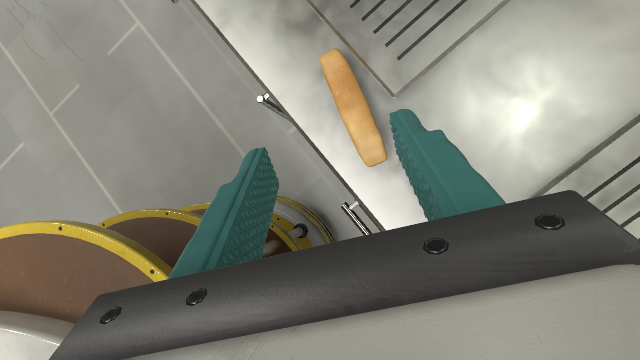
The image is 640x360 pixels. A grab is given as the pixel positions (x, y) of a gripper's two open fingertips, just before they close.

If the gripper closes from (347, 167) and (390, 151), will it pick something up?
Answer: No

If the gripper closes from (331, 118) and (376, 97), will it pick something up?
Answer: Yes

